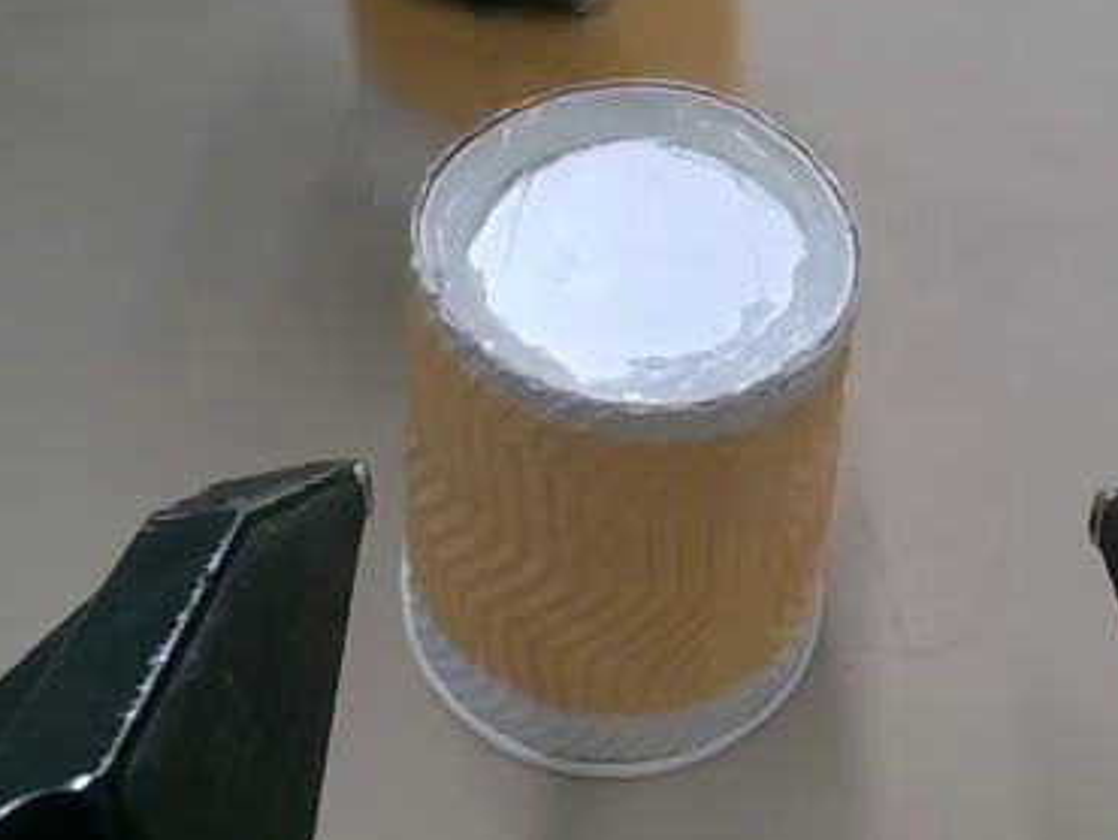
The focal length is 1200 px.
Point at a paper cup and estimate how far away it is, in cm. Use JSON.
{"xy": [630, 252], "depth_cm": 14.5}
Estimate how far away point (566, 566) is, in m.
0.151
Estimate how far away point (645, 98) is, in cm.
15.9
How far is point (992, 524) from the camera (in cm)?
22.2
